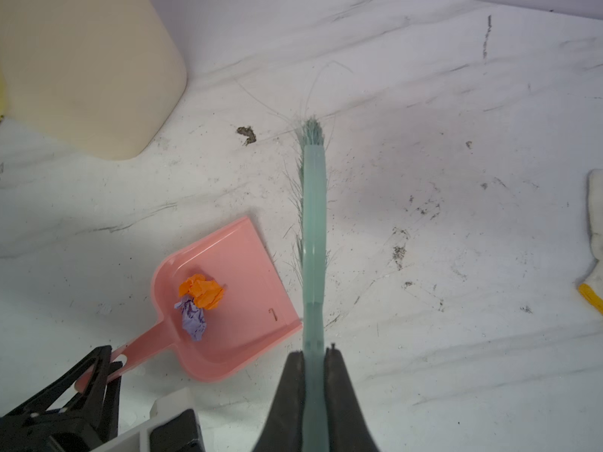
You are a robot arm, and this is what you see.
### Estimate how far from the lens the spot at pixel (195,51) is. Report lengths in millimeters. Answer in JSON.
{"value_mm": 389}

### How far is the spot at pixel (121,159) from where the picture was taken? Report lengths in millimeters. Answer in JSON.
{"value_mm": 365}

### Please verify whether the lens is less than 700 millimeters from the spot at pixel (542,17). Answer in JSON.
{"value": true}

### From where the camera stands, is the spot at pixel (242,62) or the spot at pixel (517,338) closer? Answer in JSON.
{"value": "spot at pixel (517,338)"}

### Depth reading at the spot at pixel (28,380)? Report lengths in millimeters. Answer in JSON.
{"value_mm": 329}

### Please tell me the depth of the spot at pixel (172,285) as seen from the camera. Report lengths in millimeters. Answer in JSON.
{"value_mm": 314}

### How far is the spot at pixel (517,338) to the spot at pixel (195,51)? Report lengths in millimeters. Answer in JSON.
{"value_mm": 564}

